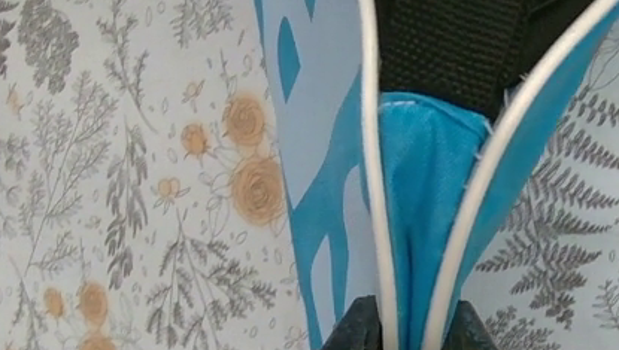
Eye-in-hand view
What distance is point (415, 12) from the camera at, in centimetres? It's about 10.6 centimetres away.
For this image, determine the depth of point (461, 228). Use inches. I'd estimate 4.0 inches.
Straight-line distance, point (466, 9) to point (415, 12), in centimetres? Around 0.8 centimetres, point to point.
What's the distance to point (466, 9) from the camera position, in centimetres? The depth is 10.3 centimetres.
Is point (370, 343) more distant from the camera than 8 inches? nope
